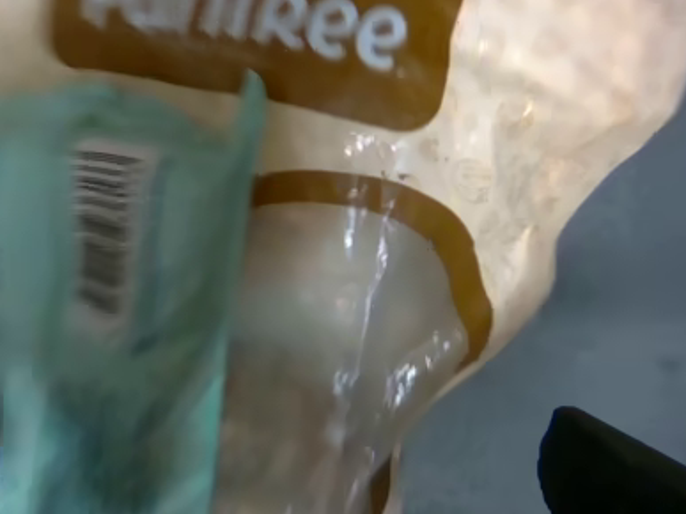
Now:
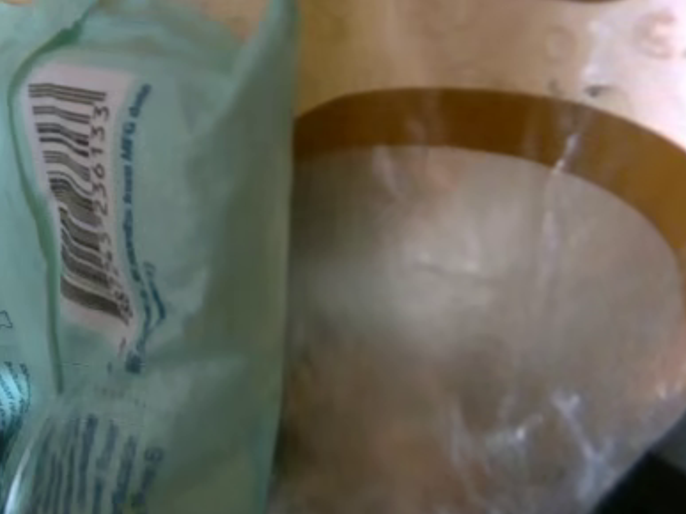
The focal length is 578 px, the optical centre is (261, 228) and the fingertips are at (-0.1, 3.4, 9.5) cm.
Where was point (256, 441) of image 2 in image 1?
[211, 396]
